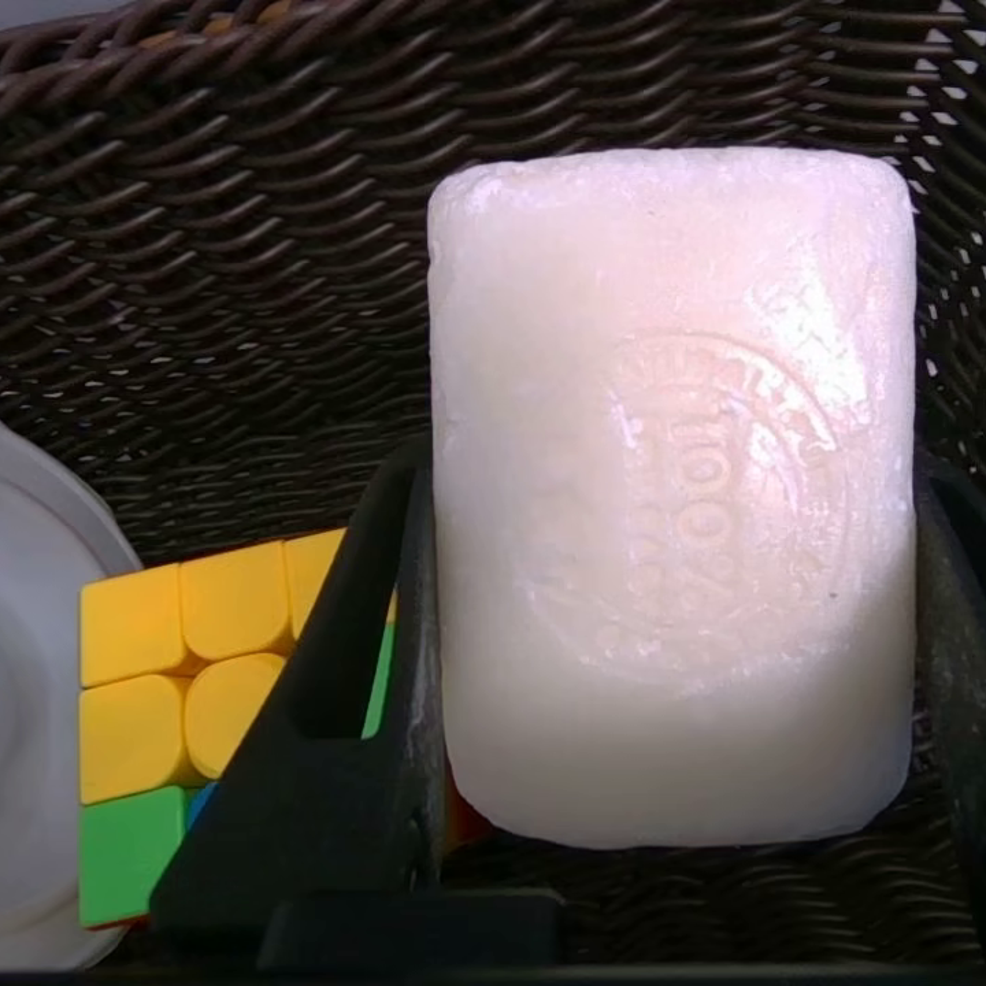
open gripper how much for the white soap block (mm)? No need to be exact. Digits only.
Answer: 61
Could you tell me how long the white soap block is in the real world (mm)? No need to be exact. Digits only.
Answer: 87
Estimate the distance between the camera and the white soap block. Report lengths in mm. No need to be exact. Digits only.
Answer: 109
